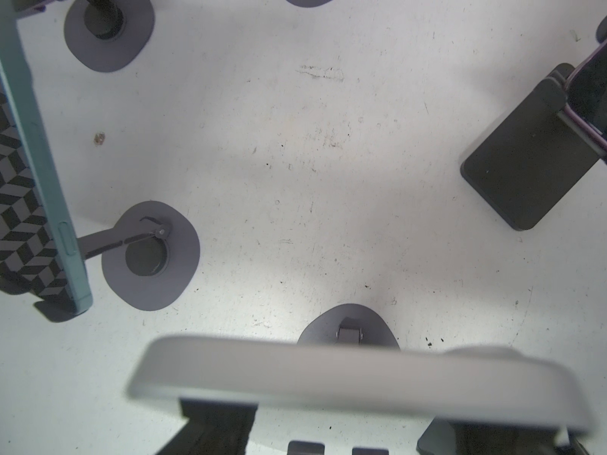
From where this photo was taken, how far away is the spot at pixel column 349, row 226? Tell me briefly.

Maybe 8.4 inches.

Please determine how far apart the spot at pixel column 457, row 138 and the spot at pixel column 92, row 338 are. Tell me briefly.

Around 14.2 inches, point to point.

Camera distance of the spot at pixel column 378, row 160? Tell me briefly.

About 8.5 inches.

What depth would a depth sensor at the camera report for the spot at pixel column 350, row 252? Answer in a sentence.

Its depth is about 8.3 inches.

